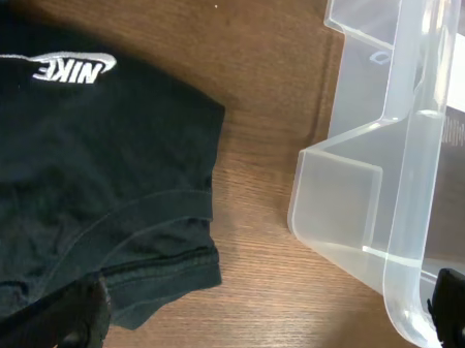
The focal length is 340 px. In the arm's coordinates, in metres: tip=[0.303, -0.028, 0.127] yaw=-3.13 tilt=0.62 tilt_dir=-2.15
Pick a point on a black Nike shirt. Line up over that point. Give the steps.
Black Nike shirt: at (57, 169)
Spot straight below the gripper: (200, 233)
Error right in the image ≈ -0.075 m
Error up in the image ≈ 0.037 m
Image right, in the arm's axes = (cos(yaw), sin(yaw)) = (cos(-3.13), sin(-3.13)) = (-1.000, -0.012)
Image up, in the arm's axes = (-sin(yaw), cos(yaw)) = (0.012, -1.000)
Move = error right · image right + error up · image up = -0.075 · (-1.000, -0.012) + 0.037 · (0.012, -1.000) = (0.075, -0.036) m
New position = tip + move = (0.303, -0.028) + (0.075, -0.036) = (0.378, -0.064) m
Length of the move = √(0.075² + (-0.036)²) = 0.083 m
Lined up already (within 0.02 m)? 0.083 ≥ 0.02, so no
